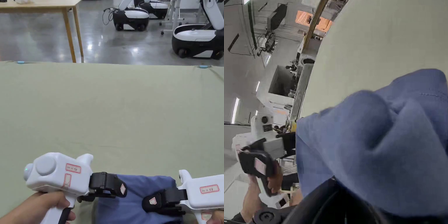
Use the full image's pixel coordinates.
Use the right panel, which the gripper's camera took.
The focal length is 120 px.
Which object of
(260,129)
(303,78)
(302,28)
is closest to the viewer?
(260,129)

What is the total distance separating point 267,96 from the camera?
20.806 feet

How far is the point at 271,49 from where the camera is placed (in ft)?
21.196

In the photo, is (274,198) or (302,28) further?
(302,28)

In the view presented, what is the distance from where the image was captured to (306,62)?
9.173 feet

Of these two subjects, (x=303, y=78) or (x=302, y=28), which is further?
(x=302, y=28)

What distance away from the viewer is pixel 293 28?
616.3 centimetres

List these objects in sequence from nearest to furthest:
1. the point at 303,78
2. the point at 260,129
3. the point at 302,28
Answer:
the point at 260,129 < the point at 303,78 < the point at 302,28

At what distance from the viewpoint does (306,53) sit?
2467mm

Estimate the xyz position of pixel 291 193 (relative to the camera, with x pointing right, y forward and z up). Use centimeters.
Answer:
(-84.6, 160.7, -140.8)

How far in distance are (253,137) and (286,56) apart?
8.103 meters

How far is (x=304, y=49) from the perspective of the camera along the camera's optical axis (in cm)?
236.3

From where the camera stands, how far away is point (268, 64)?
20.828 ft

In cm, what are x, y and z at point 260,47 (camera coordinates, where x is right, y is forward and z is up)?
(-429.5, 493.3, 367.0)

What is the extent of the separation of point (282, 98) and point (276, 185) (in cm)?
725.4

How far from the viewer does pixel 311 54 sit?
8.238 feet

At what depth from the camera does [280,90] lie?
288.31 inches

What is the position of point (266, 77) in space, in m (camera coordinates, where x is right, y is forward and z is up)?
(-4.438, 6.295, 2.203)

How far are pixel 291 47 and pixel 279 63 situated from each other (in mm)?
1400

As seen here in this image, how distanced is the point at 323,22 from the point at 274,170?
8280 millimetres

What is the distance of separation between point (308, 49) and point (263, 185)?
109.39 inches

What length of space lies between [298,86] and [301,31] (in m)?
6.852
